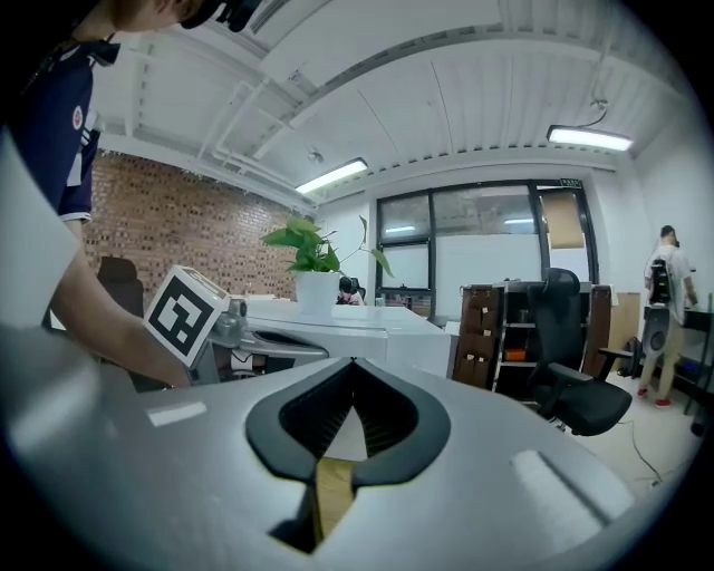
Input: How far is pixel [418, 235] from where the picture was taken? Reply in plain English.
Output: Roughly 2.53 metres.
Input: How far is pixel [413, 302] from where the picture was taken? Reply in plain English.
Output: Roughly 2.52 metres.
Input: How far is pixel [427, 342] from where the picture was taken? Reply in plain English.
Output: Roughly 0.22 metres.
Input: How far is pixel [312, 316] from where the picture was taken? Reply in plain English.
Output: Roughly 0.32 metres.
